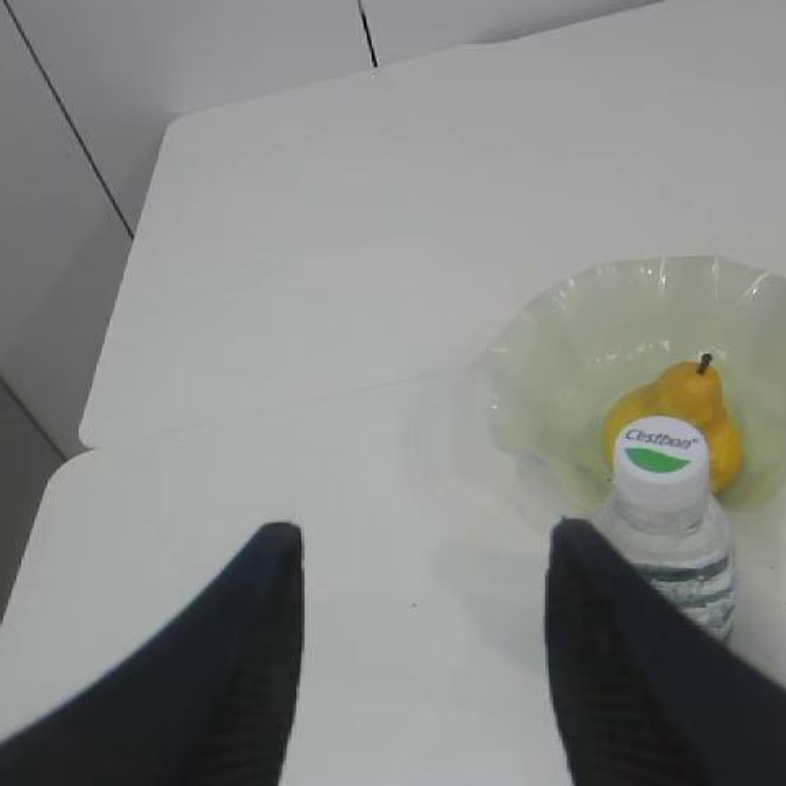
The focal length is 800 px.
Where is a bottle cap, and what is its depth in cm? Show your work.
Position in the image: (660, 451)
Edges: (661, 416), (661, 511)
Size in the image = 511 − 416 = 95 px
True size ≈ 3.4 cm
Depth = focal length × true size ÷ size in the image = 800 × 3.4 ÷ 95 = 28.6 cm
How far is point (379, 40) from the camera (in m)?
1.042
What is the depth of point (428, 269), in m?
0.703
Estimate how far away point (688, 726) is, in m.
0.069
